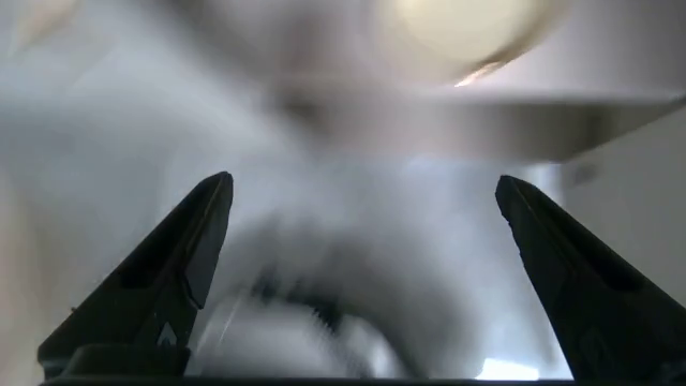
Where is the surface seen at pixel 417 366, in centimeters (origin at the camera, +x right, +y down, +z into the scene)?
(15.2, 34.7, 68.7)

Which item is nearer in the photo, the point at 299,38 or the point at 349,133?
the point at 299,38

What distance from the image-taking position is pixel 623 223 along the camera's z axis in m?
0.327

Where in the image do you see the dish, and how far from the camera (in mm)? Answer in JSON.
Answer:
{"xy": [461, 26], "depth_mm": 330}

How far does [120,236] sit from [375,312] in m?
0.556

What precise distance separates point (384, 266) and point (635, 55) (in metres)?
0.534

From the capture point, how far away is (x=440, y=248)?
69.9 centimetres

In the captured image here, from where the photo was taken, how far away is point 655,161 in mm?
277

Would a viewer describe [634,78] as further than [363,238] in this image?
No

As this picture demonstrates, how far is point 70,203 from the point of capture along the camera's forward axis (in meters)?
0.619

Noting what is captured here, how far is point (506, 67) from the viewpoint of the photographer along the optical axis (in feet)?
1.037

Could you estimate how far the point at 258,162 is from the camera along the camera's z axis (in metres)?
0.797

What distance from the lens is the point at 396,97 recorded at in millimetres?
336

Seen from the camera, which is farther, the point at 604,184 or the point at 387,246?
the point at 387,246

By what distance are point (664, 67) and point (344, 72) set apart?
0.883 feet

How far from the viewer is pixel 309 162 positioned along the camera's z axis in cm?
76.4

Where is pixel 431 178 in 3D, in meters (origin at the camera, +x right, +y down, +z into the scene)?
(0.183, -0.026, 0.705)

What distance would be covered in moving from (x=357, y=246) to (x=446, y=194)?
0.693 ft
